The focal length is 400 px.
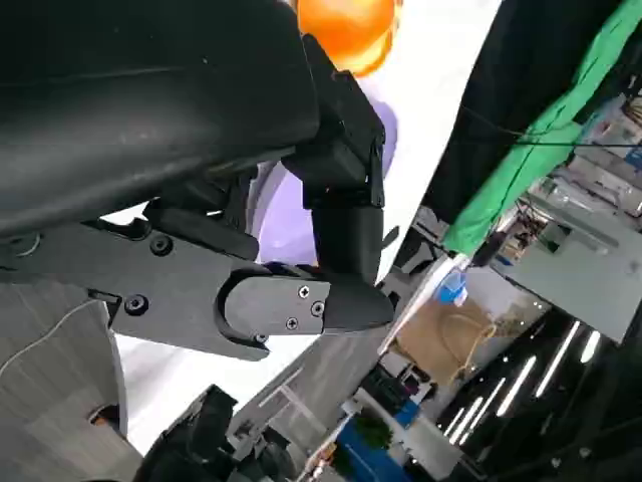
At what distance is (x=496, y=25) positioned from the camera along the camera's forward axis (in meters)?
0.644

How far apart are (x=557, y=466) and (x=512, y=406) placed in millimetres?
1320

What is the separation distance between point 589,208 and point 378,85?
4.483 feet

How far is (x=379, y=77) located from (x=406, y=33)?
0.043 m

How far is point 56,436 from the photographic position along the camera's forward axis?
1441 mm

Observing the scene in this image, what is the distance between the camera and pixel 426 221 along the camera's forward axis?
3.238 feet

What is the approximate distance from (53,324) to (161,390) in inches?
38.32

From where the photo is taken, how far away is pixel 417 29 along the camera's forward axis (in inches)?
14.28

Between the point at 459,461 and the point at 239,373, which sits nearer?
the point at 239,373

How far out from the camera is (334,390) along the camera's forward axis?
4303 mm

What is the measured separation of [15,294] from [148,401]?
86.1cm

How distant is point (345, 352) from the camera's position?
157.39 inches

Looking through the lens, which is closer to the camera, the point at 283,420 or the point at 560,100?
the point at 560,100

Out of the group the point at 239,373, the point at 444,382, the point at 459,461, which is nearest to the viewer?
the point at 239,373

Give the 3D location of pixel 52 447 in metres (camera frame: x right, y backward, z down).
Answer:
(-1.022, -1.458, 0.768)

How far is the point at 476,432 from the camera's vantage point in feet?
16.098

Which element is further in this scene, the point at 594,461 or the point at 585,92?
the point at 594,461

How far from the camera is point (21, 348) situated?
111.6 cm

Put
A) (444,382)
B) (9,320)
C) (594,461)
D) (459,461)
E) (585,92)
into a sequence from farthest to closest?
(459,461) → (594,461) → (444,382) → (9,320) → (585,92)

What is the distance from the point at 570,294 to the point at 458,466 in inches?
179.47

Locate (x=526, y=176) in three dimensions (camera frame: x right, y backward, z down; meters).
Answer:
(0.470, -0.925, -0.157)

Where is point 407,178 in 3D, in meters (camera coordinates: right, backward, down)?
(0.125, -0.609, -0.099)

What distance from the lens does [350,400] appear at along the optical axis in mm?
5281
